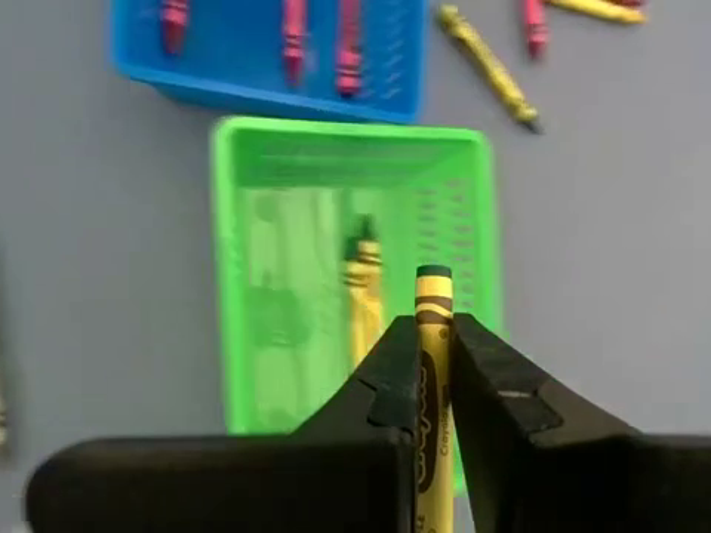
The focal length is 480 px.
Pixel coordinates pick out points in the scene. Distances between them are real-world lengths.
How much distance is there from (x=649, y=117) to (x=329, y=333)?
266 millimetres

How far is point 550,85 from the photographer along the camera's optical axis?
28.7 centimetres

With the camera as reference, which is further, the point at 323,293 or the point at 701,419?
the point at 701,419

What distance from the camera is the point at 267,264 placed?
228mm

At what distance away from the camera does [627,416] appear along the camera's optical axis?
30.4cm

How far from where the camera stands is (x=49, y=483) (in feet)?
0.119

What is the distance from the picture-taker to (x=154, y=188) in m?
0.214

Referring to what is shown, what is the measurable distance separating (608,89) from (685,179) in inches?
3.61

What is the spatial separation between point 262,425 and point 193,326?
0.055m

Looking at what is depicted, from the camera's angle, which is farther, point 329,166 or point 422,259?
point 422,259

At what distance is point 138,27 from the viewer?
17.4cm

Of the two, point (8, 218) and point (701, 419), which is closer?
point (8, 218)

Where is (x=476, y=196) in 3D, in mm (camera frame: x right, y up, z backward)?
(54, 32, -213)

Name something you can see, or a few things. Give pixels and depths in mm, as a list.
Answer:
- green tray (258, 296): 226 mm
- yellow crayon (431, 319): 101 mm

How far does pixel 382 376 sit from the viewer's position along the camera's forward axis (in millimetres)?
75

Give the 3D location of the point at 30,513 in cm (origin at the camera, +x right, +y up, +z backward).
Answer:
(-2.4, -1.8, -3.7)

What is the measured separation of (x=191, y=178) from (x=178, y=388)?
9.3 centimetres

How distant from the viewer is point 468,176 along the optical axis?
213 mm
